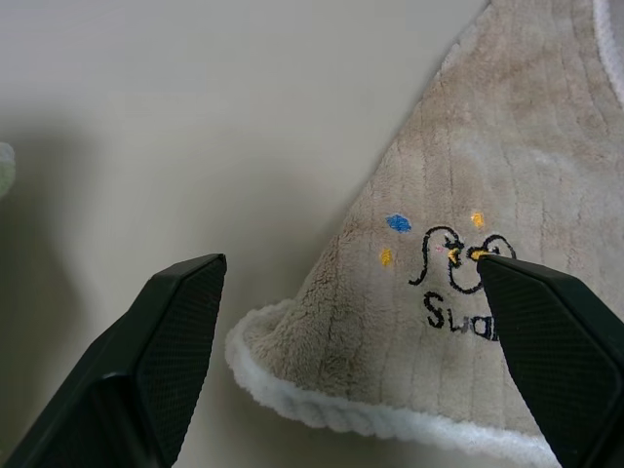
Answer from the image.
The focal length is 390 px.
> How far is point (323, 265) from me, looking through this camera?
14.1cm
> What's the range from the camera to the towel near (487, 244)? Answer unknown if you can't see it.
15.0cm
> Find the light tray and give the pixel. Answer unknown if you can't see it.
unknown
> What is the distance between the camera and point (530, 232)?
15.6cm
